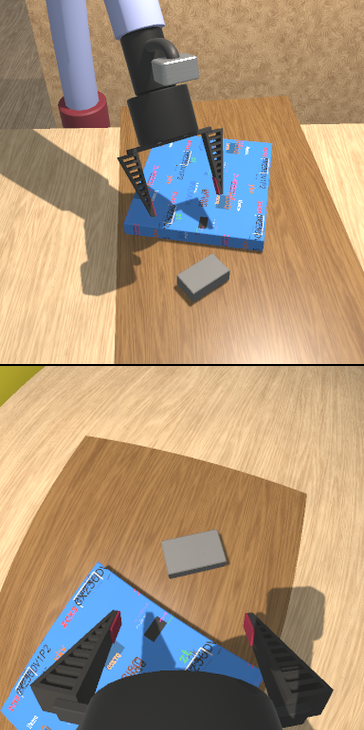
(1) Does pixel (x=326, y=378) appear closer to the camera than the block at (x=193, y=554) in this picture? Write 1 for yes and 0 for no.
Solution: 0
(2) Which one is farther, camera-wise: pixel (x=227, y=418) or pixel (x=280, y=487)?
Solution: The farther one is pixel (x=227, y=418).
(3) Can you tell me which is farther away, pixel (x=266, y=538) or pixel (x=227, y=669)?
Solution: My answer is pixel (x=266, y=538).
(4) How much farther from the viewer is pixel (x=154, y=376) than pixel (x=84, y=538)?
Solution: 10.5 centimetres more distance.
(5) Distance from pixel (x=227, y=418) to the block at (x=193, y=554)?
Solution: Best guess: 22.5 centimetres.
